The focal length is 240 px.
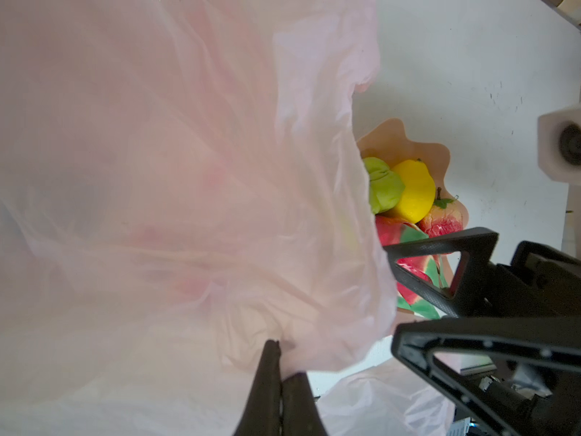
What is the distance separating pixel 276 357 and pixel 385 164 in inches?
11.66

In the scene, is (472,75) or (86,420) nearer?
(86,420)

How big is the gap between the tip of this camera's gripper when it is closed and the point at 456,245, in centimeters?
16.6

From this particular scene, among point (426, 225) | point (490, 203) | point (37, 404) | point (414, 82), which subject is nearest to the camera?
point (37, 404)

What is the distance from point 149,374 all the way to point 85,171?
0.718 ft

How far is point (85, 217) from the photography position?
24.3cm

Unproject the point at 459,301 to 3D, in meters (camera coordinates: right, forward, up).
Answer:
(0.131, 0.194, -0.060)

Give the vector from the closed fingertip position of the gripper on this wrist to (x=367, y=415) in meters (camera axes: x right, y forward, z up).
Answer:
(0.122, 0.285, -0.232)

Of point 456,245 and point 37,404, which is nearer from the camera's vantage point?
point 456,245

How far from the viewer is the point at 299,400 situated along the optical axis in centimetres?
6.6

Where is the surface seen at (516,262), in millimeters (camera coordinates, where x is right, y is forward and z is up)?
(167, 186, -31)

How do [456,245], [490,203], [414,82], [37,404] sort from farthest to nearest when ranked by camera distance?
1. [490,203]
2. [414,82]
3. [37,404]
4. [456,245]

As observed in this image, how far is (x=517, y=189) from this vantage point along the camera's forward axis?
0.525 m

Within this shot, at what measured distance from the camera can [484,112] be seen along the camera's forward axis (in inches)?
18.54

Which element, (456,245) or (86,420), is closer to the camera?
(456,245)

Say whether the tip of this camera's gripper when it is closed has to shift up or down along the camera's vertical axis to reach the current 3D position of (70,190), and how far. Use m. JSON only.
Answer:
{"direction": "up", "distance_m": 0.076}

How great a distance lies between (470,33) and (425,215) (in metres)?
0.350

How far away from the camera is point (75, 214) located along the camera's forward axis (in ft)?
0.787

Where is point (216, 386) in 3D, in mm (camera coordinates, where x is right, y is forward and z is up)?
(-90, 294, -192)

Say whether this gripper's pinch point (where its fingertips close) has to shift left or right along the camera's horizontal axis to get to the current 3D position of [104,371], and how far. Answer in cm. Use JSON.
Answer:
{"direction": "left", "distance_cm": 19.9}

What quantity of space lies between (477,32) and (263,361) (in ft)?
2.046

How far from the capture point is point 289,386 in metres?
0.071

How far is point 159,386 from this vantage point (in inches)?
10.88

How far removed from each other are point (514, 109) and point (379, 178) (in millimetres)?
422

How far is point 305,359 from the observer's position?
98 mm

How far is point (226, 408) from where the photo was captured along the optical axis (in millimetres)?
299

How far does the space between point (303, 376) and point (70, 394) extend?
31.7cm
